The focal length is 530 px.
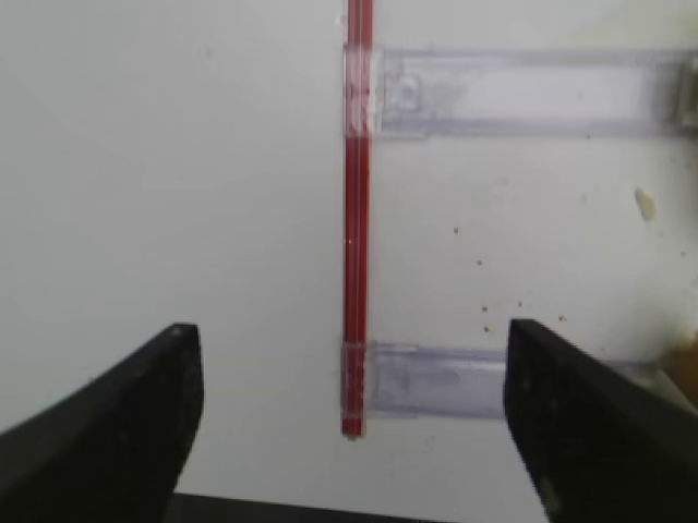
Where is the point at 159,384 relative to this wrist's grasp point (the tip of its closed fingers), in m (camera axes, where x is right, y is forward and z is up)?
(-0.035, -0.024, 0.001)

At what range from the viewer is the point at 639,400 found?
82mm

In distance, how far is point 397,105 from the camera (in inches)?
9.06

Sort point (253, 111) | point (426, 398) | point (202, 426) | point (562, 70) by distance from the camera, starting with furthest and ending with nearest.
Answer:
point (202, 426), point (426, 398), point (253, 111), point (562, 70)

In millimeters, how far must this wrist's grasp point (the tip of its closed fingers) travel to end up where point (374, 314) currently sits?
135

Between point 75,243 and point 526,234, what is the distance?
21.7 centimetres

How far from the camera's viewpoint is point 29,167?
26.3cm

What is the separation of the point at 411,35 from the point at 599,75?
7.7 centimetres

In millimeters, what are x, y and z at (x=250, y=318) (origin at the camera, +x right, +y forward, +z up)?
(-50, 265, -41)

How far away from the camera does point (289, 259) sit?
0.255 m

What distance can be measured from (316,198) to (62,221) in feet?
0.424

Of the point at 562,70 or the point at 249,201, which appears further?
the point at 249,201

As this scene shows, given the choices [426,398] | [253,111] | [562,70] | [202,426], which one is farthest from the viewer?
[202,426]

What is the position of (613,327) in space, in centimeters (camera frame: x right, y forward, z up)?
(11.7, 24.0, -4.0)

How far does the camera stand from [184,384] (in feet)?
0.357

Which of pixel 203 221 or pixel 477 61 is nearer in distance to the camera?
pixel 477 61

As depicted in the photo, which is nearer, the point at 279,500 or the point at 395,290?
the point at 395,290

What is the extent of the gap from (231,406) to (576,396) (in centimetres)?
22.4

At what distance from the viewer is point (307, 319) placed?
0.857 feet

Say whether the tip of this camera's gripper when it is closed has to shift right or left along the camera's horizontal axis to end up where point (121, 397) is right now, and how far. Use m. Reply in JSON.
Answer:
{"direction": "left", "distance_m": 0.037}

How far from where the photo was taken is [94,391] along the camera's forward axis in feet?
0.285

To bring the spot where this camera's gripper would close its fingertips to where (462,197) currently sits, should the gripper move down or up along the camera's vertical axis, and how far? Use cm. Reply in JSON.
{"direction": "up", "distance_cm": 4.5}

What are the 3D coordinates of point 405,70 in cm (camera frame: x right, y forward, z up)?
(2.3, 22.6, 7.0)

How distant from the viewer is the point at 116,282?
271mm

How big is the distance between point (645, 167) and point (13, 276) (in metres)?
0.305

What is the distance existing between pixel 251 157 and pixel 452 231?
0.097 meters

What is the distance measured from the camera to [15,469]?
2.52 inches
